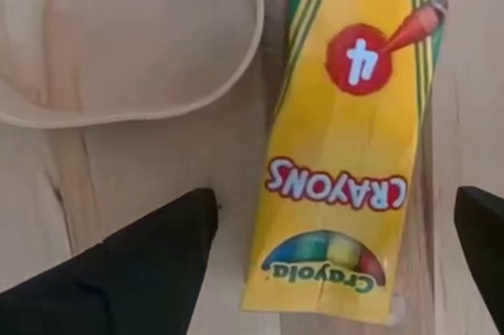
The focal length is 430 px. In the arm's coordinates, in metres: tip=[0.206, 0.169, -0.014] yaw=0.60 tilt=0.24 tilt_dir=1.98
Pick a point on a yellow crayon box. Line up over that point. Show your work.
Yellow crayon box: pixel (350, 105)
Going straight down, the gripper lands at: (343, 200)
Gap right in the picture: about -0.002 m
Gap up in the picture: about 0.026 m
Picture right, in the arm's axes = (cos(yaw), sin(yaw)) = (cos(0.60), sin(0.60)) = (0.825, 0.565)
Picture up, in the arm's axes = (-sin(yaw), cos(yaw)) = (-0.565, 0.825)
Move = gap right * picture right + gap up * picture up = -0.002 * (0.825, 0.565) + 0.026 * (-0.565, 0.825) = (-0.016, 0.020) m
Goal = tip + move = (0.206, 0.169) + (-0.016, 0.020) = (0.190, 0.189) m
Length of the move = sqrt((-0.016)^2 + 0.020^2) = 0.026 m
Lined up before the move (within 0.02 m)? 0.026 >= 0.02, so no
